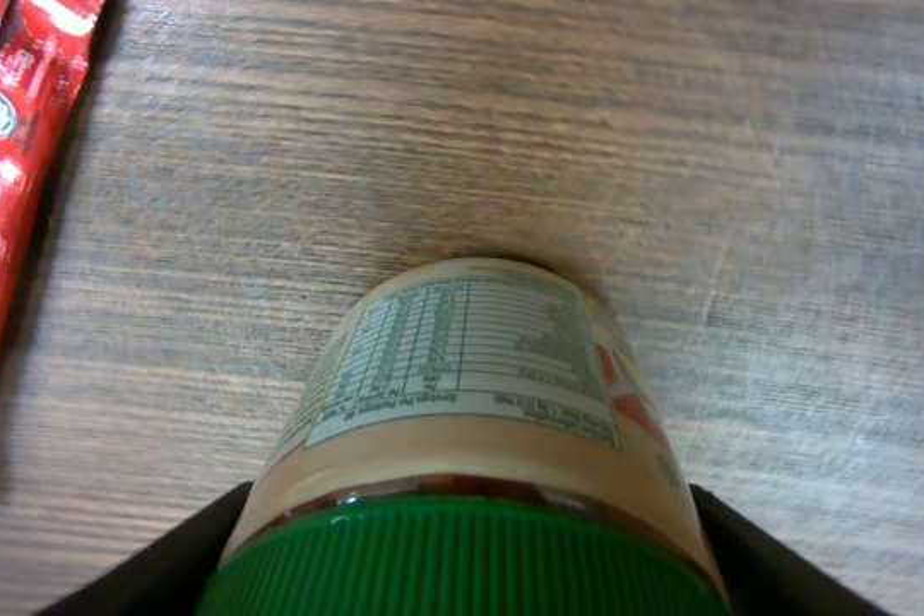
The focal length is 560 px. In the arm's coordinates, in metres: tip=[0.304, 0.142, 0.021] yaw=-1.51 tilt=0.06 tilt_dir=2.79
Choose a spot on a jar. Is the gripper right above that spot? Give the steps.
Jar: at (469, 490)
Spot straight below the gripper: (474, 391)
Error right in the image ~ 0.001 m
Error up in the image ~ 0.031 m (measured in the arm's xy plane; from this camera angle, the point appears below the landing spot)
Image right, in the arm's axes = (cos(yaw), sin(yaw)) = (cos(-1.51), sin(-1.51)) = (0.061, -0.998)
Image up, in the arm's axes = (-sin(yaw), cos(yaw)) = (0.998, 0.061)
Move = error right * image right + error up * image up = 0.001 * (0.061, -0.998) + 0.031 * (0.998, 0.061) = (0.031, 0.001) m
New position = tip + move = (0.304, 0.142) + (0.031, 0.001) = (0.335, 0.143) m
Length of the move = sqrt(0.031**2 + 0.001**2) = 0.031 m
Lined up (within 0.02 m)? 0.031 >= 0.02, so no
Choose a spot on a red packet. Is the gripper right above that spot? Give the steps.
Red packet: at (36, 69)
Spot straight below the gripper: (474, 391)
Error right in the image ~ -0.072 m
Error up in the image ~ 0.068 m
Image right, in the arm's axes = (cos(yaw), sin(yaw)) = (cos(-1.51), sin(-1.51)) = (0.061, -0.998)
Image up, in the arm's axes = (-sin(yaw), cos(yaw)) = (0.998, 0.061)
Move = error right * image right + error up * image up = -0.072 * (0.061, -0.998) + 0.068 * (0.998, 0.061) = (0.063, 0.076) m
New position = tip + move = (0.304, 0.142) + (0.063, 0.076) = (0.367, 0.218) m
Length of the move = sqrt(0.063**2 + 0.076**2) = 0.099 m
Lined up (within 0.02 m)? 0.099 >= 0.02, so no
